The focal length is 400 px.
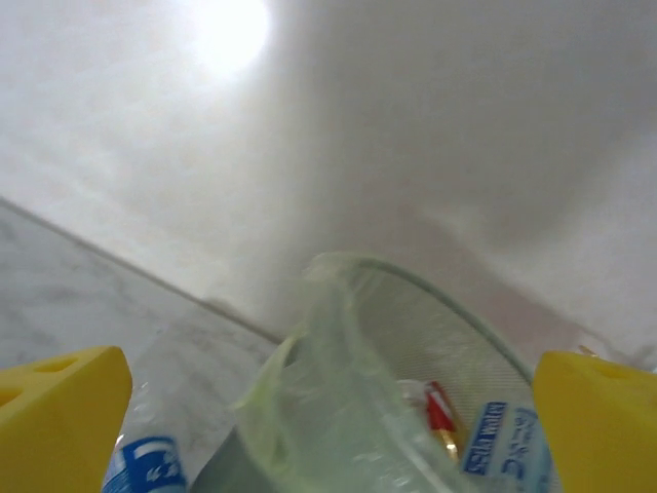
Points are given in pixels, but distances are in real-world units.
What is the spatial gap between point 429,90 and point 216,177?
0.977 feet

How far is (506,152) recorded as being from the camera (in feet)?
1.76

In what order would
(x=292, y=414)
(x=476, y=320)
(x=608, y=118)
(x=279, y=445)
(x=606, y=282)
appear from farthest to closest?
1. (x=606, y=282)
2. (x=608, y=118)
3. (x=476, y=320)
4. (x=279, y=445)
5. (x=292, y=414)

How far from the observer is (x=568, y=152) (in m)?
0.54

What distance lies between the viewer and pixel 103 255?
57.9cm

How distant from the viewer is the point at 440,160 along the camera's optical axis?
0.54m

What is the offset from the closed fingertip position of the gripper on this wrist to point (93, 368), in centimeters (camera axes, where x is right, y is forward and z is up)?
(-5.1, -0.9, 0.3)

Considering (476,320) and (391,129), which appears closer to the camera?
(476,320)

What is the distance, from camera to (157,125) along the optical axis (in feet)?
1.67

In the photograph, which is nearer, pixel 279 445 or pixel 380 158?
pixel 279 445

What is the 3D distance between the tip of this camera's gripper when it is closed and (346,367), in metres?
0.13

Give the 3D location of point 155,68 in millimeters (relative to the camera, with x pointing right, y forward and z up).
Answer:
(-206, 478, 211)

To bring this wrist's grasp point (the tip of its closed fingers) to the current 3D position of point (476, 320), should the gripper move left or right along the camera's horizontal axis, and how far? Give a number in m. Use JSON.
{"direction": "right", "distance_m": 0.156}

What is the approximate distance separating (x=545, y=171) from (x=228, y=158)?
17.01 inches

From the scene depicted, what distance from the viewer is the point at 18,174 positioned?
1.743 ft

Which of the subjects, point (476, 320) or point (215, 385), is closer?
point (476, 320)

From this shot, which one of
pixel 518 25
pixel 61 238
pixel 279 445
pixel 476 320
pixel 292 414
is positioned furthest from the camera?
pixel 61 238

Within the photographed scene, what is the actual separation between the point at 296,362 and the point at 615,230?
1.917 ft

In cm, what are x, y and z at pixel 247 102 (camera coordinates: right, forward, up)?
(-9.8, 49.8, 17.7)

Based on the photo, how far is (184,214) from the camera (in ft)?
1.85

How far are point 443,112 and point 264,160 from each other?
0.786 feet

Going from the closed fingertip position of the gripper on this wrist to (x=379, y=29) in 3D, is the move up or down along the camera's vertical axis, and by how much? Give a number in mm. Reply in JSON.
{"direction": "up", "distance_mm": 280}

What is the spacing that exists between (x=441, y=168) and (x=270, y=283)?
30.4 cm

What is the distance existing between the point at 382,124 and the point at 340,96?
65 millimetres

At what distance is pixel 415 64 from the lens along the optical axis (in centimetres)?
48.1

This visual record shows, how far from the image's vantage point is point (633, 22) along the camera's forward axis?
0.47 meters

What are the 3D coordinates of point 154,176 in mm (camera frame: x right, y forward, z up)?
(-232, 539, 92)
